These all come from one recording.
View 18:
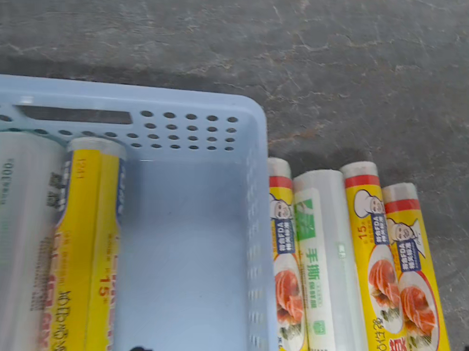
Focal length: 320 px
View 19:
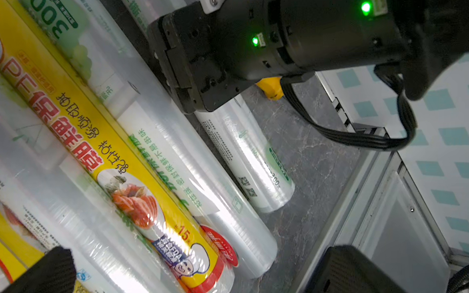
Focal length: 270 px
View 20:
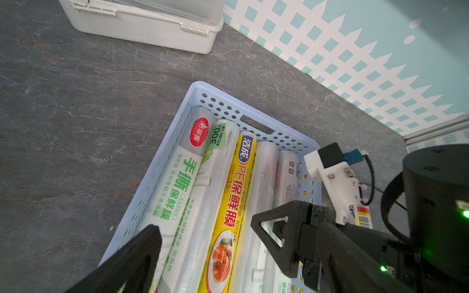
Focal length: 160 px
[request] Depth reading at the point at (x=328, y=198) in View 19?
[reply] 39.6 centimeters from the camera.
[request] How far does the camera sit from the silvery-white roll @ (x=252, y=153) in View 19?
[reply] The depth is 26.4 centimeters.
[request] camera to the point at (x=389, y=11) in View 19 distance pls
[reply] Roughly 10.5 centimeters from the viewpoint.
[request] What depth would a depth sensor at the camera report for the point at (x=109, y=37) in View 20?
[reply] It's about 30.9 centimeters away.
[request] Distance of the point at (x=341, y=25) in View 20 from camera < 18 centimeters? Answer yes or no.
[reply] No.
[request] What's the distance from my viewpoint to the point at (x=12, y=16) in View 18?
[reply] Roughly 34.0 centimeters.
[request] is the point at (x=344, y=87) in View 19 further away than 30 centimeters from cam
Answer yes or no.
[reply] Yes.
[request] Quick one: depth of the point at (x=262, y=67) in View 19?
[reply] About 16.2 centimeters.
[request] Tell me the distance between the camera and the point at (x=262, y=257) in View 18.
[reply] I'd say 21.1 centimeters.
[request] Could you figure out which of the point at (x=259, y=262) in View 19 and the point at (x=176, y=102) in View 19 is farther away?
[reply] The farther one is the point at (x=259, y=262) in View 19.
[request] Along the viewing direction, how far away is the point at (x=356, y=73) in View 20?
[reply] It's 52.8 centimeters away.
